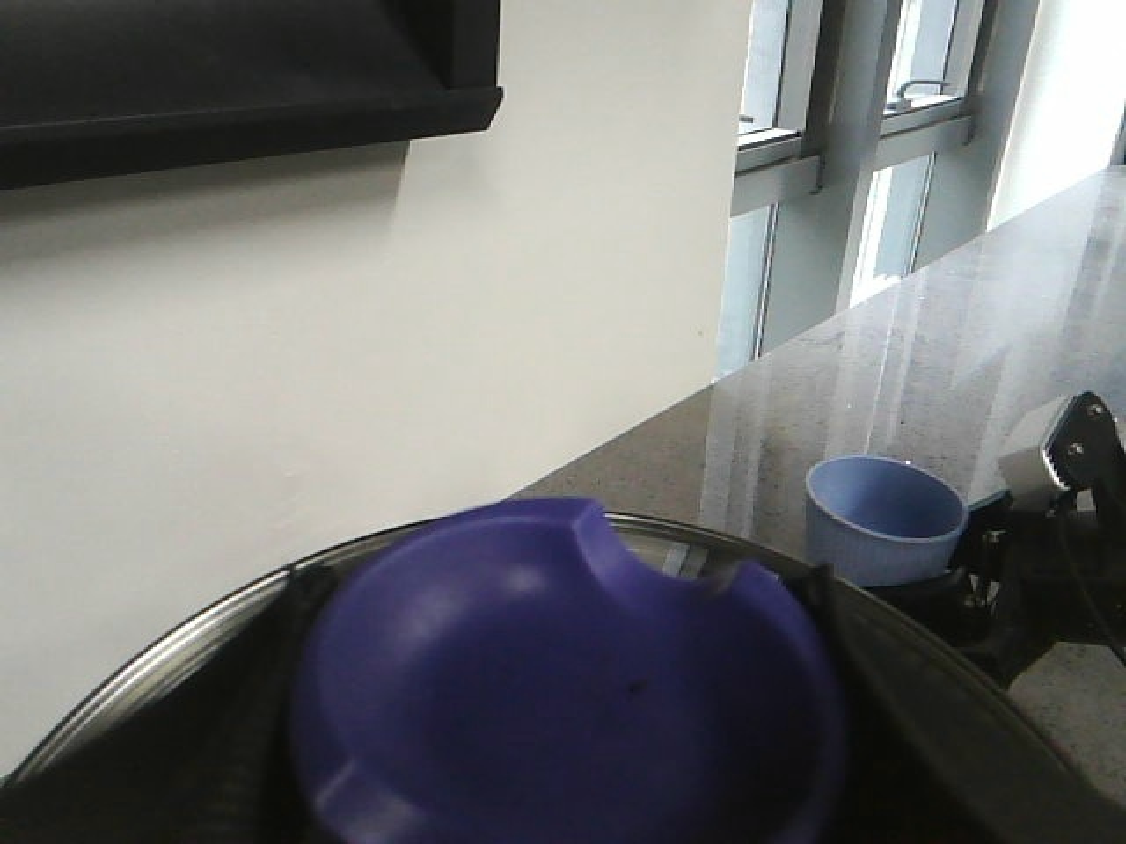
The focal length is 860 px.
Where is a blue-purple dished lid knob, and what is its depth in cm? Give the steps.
Position in the image: (511, 684)
Endpoints: (298, 671), (831, 671)
Size in the image = 831 - 298 = 533 px
Actual size ≈ 5.0 cm
Depth = focal length · actual size / size in the image = 860 · 5.0 / 533 = 8.1 cm
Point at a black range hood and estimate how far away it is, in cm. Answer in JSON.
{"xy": [118, 87], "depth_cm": 34.3}
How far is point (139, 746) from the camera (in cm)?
6.8
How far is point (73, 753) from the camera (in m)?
0.068
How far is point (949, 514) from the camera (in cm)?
47.2
